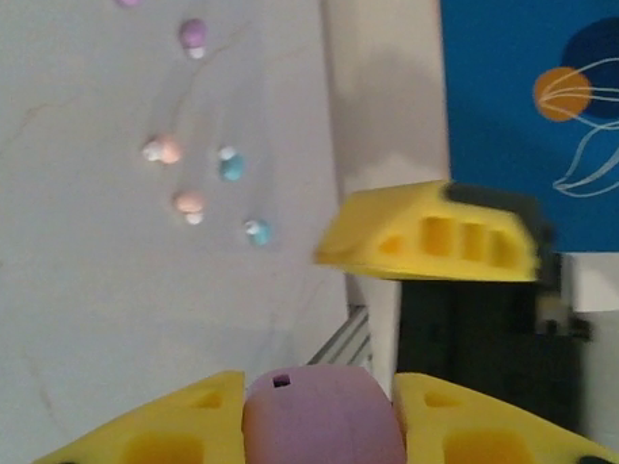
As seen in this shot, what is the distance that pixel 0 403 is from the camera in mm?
249

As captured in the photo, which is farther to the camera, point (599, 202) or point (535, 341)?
point (599, 202)

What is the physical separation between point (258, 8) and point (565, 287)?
39.3 cm

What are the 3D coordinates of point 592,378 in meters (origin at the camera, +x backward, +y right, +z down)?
(-0.170, 0.090, 0.047)

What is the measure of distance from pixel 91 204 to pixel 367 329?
52.5 centimetres

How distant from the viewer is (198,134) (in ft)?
1.277

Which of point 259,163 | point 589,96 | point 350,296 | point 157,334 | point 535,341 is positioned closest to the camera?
point 535,341

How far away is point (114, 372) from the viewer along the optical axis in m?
0.314

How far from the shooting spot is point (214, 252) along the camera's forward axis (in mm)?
409

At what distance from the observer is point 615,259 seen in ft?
2.034

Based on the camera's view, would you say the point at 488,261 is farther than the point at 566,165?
No

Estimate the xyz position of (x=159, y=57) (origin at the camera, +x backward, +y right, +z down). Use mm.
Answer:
(-349, -100, -117)

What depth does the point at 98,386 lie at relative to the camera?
30.2 cm

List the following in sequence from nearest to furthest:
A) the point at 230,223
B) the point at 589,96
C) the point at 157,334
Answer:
1. the point at 157,334
2. the point at 230,223
3. the point at 589,96

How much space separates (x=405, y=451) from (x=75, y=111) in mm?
271

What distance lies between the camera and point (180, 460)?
7.6 cm

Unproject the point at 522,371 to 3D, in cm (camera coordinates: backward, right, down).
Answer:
(-17.5, 6.9, 4.5)

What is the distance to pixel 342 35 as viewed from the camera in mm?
683

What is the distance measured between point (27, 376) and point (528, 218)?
0.784ft

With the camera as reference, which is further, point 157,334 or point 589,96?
point 589,96

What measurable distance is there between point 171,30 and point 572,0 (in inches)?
18.21

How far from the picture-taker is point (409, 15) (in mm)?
645

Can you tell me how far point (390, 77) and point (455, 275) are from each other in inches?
22.50
